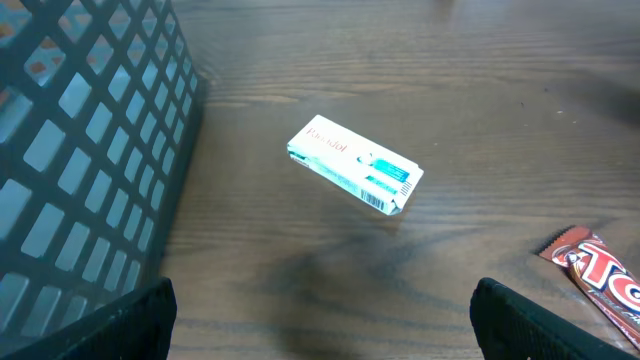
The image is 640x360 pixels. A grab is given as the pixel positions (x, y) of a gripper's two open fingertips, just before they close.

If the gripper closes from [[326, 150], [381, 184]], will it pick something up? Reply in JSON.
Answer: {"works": false, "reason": "too_narrow"}

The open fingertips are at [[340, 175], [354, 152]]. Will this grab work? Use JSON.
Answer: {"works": false, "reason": "too_narrow"}

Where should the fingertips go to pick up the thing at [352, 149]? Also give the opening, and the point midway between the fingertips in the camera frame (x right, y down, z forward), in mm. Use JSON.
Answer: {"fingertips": [[330, 196], [363, 134]], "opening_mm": 84, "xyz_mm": [24, -17, 331]}

